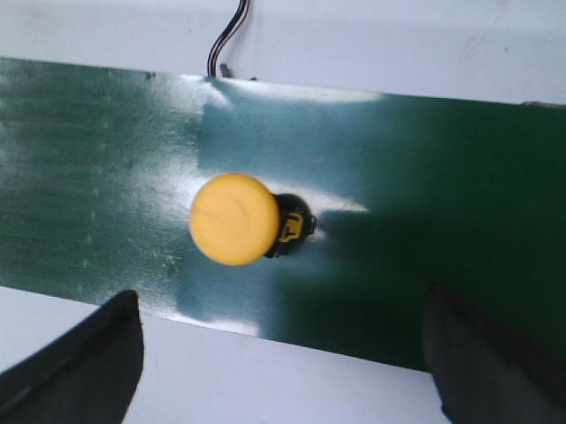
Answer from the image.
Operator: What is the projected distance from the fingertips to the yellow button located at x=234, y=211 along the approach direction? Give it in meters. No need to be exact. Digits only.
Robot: 0.04
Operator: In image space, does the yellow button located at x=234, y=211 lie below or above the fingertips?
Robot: above
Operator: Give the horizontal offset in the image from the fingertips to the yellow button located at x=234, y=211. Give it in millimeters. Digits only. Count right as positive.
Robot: -19
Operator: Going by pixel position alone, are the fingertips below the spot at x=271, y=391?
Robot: no
